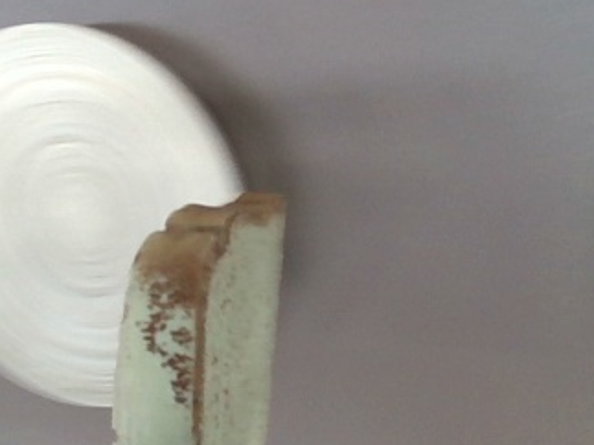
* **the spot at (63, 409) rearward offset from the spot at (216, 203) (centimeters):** 14.0
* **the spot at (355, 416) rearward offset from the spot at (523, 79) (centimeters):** 8.9
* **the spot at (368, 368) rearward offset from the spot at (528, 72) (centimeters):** 7.8
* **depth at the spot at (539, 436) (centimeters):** 50.6
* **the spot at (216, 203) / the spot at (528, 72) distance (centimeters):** 21.1
